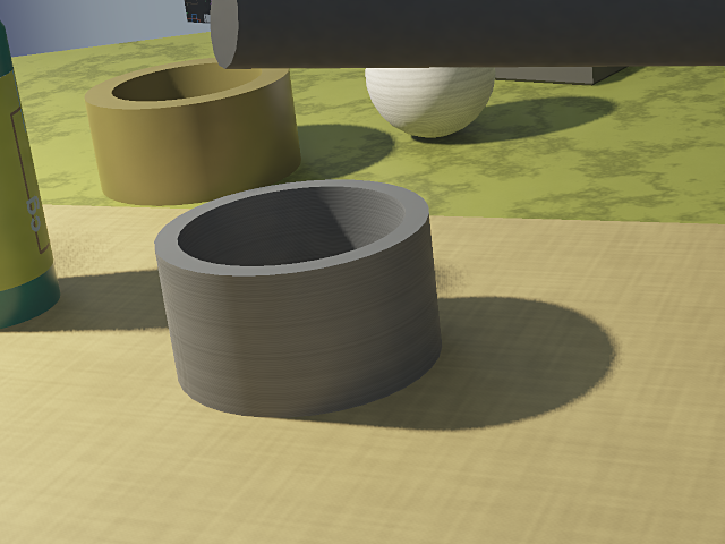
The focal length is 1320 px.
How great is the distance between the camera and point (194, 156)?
2.044 ft

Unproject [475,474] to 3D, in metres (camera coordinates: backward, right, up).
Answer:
(-0.369, 0.031, -0.056)

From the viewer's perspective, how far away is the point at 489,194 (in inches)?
23.41

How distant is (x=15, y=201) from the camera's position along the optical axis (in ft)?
1.64

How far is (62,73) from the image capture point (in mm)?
961

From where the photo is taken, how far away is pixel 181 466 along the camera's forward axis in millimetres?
391

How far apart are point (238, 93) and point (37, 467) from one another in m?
0.27

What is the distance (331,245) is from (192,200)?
168 mm

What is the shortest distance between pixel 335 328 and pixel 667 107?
13.79 inches

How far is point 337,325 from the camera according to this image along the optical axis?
0.40m

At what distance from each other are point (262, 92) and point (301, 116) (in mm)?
134

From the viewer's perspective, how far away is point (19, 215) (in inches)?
19.80

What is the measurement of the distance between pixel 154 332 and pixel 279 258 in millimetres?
54

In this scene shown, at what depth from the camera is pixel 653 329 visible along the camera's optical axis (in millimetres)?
444

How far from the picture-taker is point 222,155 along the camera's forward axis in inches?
24.65

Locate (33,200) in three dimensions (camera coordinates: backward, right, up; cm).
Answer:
(-51.0, -12.8, 2.8)

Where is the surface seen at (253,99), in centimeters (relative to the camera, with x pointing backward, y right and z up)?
(-62.7, -5.2, 8.2)
